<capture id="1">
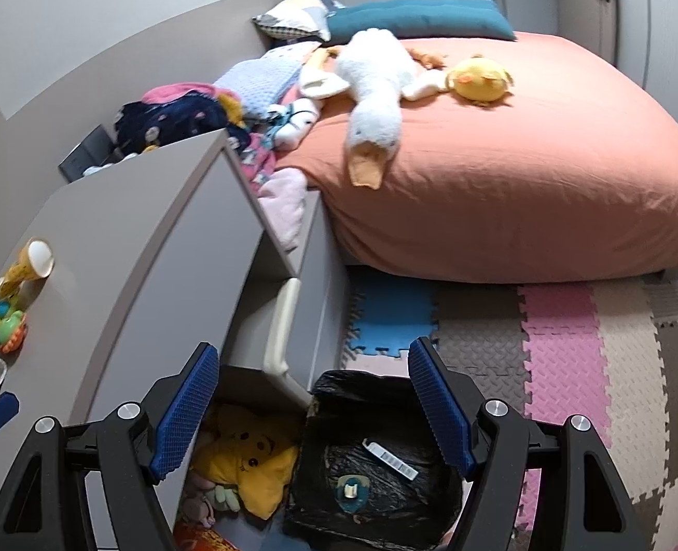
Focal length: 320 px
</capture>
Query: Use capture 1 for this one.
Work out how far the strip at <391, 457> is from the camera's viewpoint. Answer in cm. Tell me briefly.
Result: 70.0 cm.
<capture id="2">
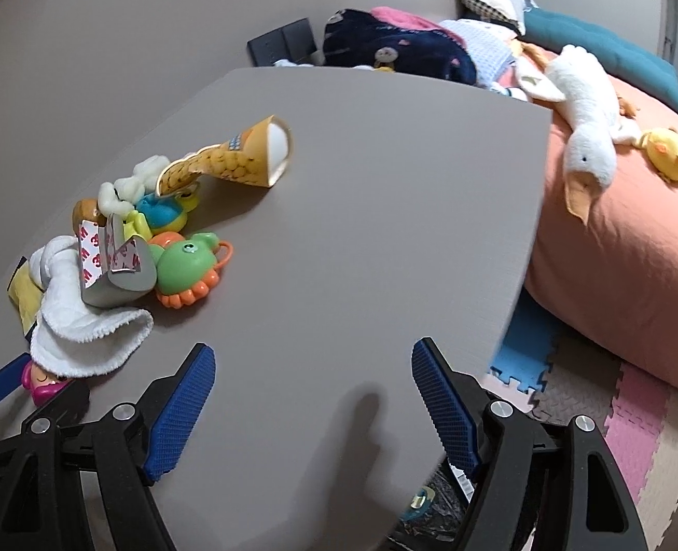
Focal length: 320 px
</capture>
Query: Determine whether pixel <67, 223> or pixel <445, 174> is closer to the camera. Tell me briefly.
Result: It looks like pixel <445, 174> is nearer.
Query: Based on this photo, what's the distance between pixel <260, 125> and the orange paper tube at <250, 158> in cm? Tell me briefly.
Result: Somewhere around 2.6 cm.
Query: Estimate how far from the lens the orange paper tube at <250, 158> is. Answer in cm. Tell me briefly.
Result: It's roughly 18.7 cm from the lens.
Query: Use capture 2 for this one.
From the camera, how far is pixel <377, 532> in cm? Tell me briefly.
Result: 10.0 cm from the camera.
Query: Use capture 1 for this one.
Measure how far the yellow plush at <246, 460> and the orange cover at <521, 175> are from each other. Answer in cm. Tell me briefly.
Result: About 97.8 cm.
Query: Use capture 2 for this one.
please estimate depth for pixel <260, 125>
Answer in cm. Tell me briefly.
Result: I'd estimate 19.0 cm.
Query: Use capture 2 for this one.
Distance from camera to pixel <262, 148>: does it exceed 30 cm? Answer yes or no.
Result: no
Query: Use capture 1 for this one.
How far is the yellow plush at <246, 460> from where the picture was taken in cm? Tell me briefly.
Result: Around 69.1 cm.
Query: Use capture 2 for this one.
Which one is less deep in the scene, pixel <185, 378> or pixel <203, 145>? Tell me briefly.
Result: Pixel <185, 378>.
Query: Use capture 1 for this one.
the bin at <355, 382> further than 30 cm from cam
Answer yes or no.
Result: yes
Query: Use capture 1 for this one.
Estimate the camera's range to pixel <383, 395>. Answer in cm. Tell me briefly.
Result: Estimated at 69.9 cm.
